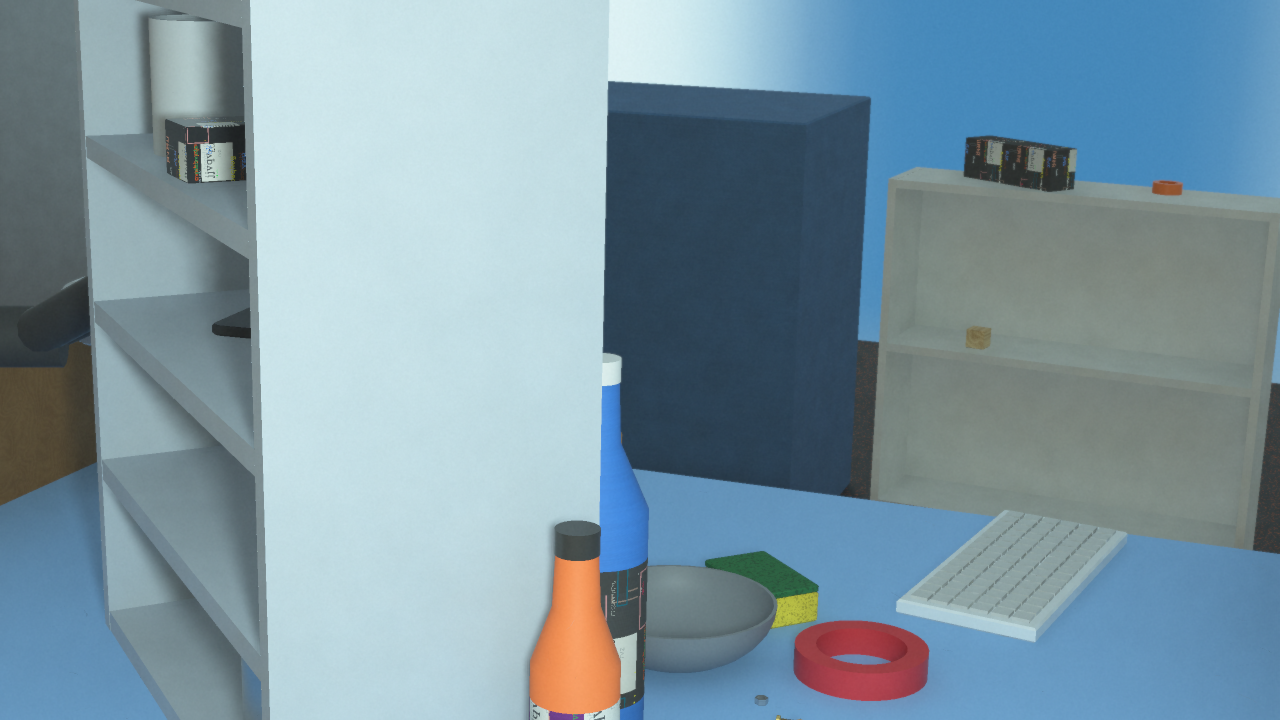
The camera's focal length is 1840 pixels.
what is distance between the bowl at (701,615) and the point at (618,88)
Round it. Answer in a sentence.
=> The bowl at (701,615) and the point at (618,88) are 9 feet apart.
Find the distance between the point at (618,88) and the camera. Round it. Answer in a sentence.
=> The estimated depth of the point at (618,88) from the camera is 14 feet.
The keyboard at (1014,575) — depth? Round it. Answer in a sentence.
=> The estimated depth of the keyboard at (1014,575) from the camera is 6 feet.
